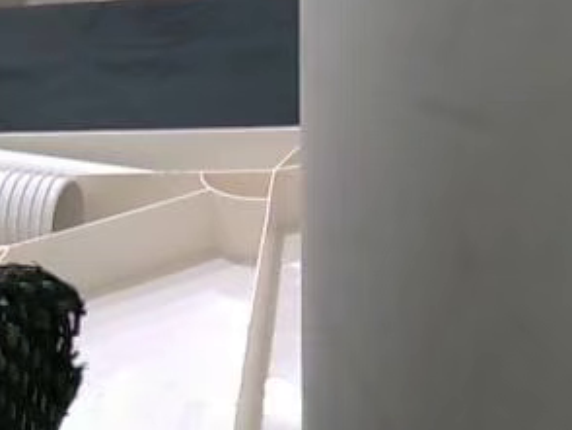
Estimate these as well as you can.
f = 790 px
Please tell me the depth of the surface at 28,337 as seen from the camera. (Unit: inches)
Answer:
Roughly 3.2 inches.
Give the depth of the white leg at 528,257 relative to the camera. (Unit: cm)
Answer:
Roughly 5.3 centimeters.
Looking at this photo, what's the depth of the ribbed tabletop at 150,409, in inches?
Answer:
Roughly 9.8 inches.
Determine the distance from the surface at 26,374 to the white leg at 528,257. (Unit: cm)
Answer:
Roughly 5.2 centimeters.
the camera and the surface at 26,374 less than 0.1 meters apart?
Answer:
Yes.
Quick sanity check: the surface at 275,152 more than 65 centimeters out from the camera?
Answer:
No.
